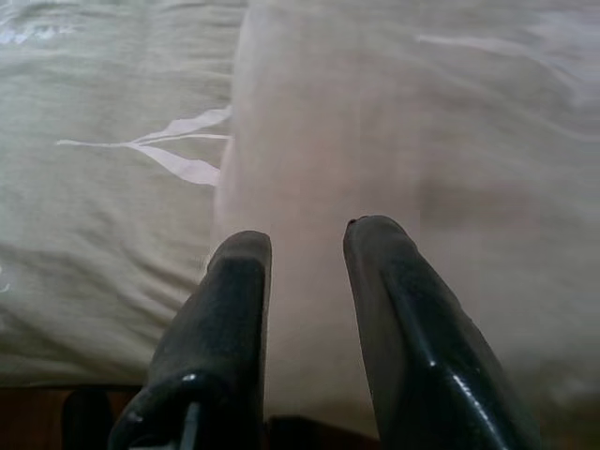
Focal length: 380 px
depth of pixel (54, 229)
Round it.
The camera is 0.21 m from pixel (54, 229).

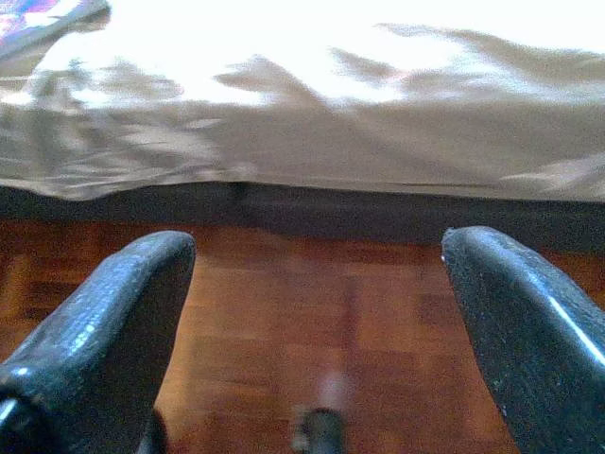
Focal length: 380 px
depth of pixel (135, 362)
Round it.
The camera is 0.07 m from pixel (135, 362).

